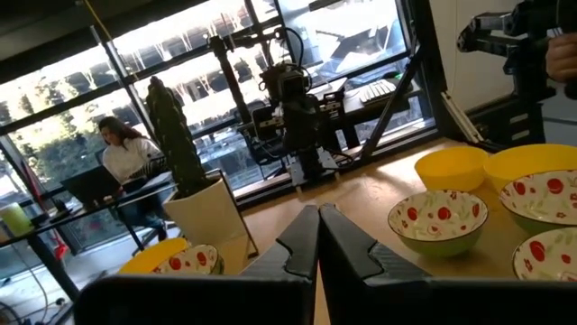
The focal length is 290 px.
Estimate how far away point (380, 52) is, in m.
3.247
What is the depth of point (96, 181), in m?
2.050
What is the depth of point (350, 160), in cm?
77.6
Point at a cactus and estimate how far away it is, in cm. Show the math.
Location: (173, 134)
Edges: (158, 141), (188, 129)
Size in pixels = √((188 − 158)² + (141 − 129)²) = 32 px
Physical size ≈ 6.3 cm
Distance from the camera = focal length × physical size ÷ size in pixels = 290 × 6.3 ÷ 32 = 57.1 cm
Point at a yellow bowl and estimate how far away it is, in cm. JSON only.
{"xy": [463, 159], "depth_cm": 54.7}
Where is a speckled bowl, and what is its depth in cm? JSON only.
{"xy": [537, 197], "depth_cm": 37.4}
